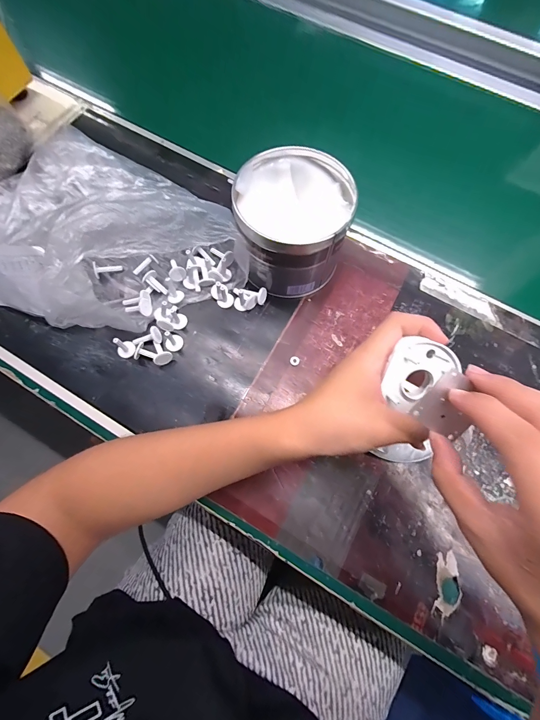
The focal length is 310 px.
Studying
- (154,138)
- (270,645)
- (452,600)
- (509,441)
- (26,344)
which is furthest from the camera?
(154,138)

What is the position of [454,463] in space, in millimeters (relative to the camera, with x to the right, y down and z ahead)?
(121, 68, 206)

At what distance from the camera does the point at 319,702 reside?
0.395 m

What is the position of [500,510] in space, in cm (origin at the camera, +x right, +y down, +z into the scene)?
(13.5, 8.8, 18.4)

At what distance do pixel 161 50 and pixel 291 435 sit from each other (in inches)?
52.92

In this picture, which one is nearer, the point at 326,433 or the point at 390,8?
the point at 326,433

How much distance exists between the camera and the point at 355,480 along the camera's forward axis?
12.90 inches

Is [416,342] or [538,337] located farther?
[538,337]

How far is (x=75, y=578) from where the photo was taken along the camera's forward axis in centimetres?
40.4

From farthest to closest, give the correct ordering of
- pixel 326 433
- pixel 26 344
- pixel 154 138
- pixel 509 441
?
pixel 154 138 > pixel 26 344 > pixel 326 433 > pixel 509 441

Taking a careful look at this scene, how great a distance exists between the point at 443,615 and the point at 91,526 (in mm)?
332

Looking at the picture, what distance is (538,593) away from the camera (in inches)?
6.25

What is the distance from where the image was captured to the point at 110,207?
306 millimetres

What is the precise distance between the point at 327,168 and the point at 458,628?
48.0 centimetres

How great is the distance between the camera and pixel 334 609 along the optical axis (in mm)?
460

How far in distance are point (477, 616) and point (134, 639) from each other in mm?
320

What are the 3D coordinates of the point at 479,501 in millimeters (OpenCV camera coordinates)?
(128, 87, 192)

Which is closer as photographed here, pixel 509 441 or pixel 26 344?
pixel 509 441

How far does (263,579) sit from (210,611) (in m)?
0.087

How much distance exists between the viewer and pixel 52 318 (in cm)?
32.0

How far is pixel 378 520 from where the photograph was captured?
317 millimetres

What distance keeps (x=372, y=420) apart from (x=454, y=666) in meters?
0.255

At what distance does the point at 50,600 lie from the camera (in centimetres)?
24.8
